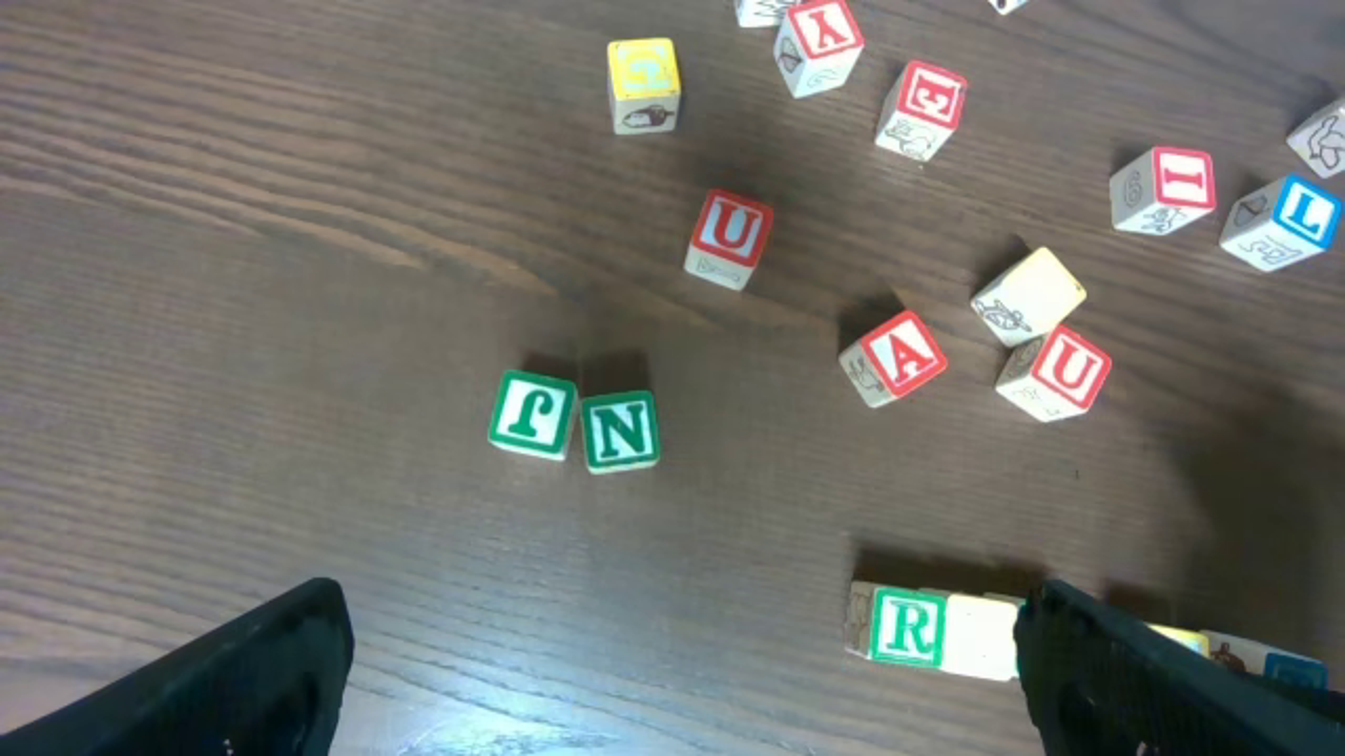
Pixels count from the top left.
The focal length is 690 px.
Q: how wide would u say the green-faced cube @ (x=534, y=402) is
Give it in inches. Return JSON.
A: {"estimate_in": 1.2}
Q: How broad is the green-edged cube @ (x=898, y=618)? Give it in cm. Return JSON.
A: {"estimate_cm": 3.9}
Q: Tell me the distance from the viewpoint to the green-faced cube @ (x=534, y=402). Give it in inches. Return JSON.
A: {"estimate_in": 10.8}
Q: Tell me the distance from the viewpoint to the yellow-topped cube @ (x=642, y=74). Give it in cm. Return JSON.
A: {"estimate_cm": 30.6}
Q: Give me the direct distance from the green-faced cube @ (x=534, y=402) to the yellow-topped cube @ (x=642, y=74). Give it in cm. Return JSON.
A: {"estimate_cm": 15.5}
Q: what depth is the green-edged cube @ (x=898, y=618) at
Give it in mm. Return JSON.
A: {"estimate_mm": 269}
